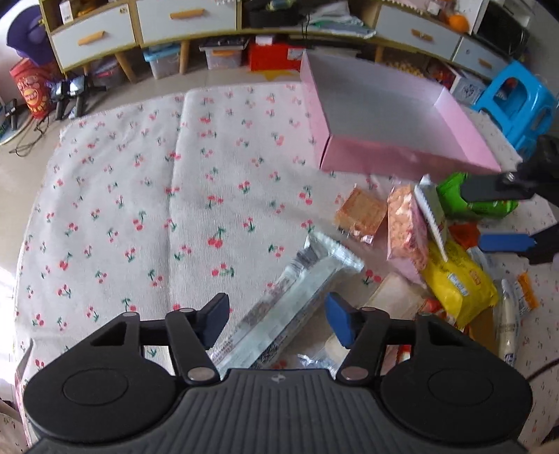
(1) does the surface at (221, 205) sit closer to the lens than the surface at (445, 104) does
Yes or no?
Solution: yes
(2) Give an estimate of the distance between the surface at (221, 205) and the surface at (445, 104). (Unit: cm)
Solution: 38.4 centimetres
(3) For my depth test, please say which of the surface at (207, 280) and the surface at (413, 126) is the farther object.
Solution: the surface at (413, 126)
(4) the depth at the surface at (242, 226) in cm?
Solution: 20.7 centimetres
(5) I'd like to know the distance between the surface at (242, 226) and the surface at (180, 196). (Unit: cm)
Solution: 6.3 centimetres
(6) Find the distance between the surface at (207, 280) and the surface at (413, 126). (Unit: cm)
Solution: 32.4 centimetres
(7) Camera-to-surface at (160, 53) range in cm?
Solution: 75.0 centimetres
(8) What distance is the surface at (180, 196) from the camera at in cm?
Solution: 21.5 centimetres
